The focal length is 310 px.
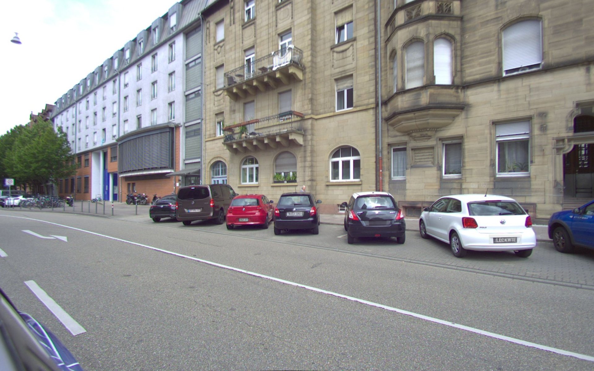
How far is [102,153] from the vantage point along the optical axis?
139 feet

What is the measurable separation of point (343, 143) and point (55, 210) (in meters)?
29.0

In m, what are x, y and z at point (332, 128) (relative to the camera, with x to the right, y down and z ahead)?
(2.19, -2.94, 16.80)

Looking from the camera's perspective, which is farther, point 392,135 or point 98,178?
point 98,178

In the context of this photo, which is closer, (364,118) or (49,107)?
(364,118)

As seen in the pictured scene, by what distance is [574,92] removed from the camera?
34.1 feet

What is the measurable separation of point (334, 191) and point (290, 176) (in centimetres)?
311

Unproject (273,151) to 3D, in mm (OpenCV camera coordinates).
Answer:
(-1141, -2008, 19193)

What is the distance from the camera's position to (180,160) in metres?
27.6

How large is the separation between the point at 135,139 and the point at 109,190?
12189 mm

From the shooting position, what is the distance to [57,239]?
1044 centimetres

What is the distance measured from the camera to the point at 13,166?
151ft

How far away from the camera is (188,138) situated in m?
27.5

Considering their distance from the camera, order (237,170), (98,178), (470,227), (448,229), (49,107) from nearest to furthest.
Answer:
(470,227) → (448,229) → (237,170) → (98,178) → (49,107)

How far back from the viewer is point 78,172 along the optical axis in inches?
1906

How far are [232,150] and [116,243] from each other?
1259 centimetres

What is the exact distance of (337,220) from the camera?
14.8m

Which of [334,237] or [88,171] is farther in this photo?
[88,171]

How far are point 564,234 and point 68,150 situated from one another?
53593mm

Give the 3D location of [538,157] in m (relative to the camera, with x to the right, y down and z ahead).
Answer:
(8.75, -0.93, 10.99)

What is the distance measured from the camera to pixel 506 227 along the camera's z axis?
681 centimetres

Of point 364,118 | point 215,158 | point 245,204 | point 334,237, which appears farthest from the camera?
point 215,158

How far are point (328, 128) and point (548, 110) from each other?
30.6ft
